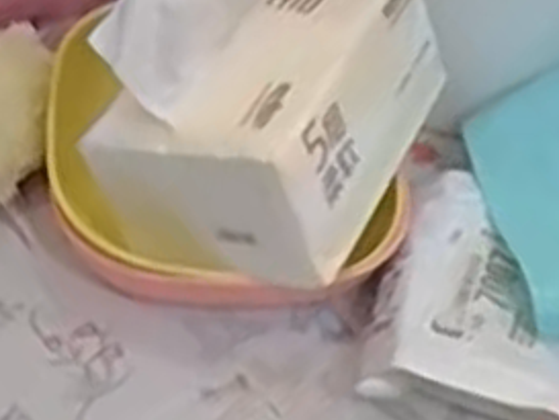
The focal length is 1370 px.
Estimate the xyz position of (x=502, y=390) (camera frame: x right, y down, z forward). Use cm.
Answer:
(7.7, 6.2, 47.6)

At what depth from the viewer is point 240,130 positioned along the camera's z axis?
477 mm

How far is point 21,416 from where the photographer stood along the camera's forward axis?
489 mm

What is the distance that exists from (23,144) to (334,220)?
13.7 cm

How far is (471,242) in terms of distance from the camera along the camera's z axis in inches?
20.91

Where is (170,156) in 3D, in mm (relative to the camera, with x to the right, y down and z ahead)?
(-38, -19, 480)

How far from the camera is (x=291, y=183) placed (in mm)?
472

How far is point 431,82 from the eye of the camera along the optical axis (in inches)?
21.78

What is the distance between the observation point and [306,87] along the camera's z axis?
1.579 feet

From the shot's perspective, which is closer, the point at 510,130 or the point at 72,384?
the point at 72,384

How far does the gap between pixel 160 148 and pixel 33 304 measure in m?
0.090

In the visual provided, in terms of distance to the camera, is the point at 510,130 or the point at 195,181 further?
the point at 510,130

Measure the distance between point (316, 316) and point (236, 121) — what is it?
3.83 inches

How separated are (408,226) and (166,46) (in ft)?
0.419

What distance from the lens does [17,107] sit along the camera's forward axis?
0.544 m

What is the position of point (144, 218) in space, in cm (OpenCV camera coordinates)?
(-5.0, 0.3, 50.9)

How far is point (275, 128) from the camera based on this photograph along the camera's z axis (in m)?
0.470

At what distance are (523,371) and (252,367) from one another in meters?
0.101

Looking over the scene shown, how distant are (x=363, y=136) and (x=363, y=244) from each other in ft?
0.158

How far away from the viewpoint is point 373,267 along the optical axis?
1.741ft
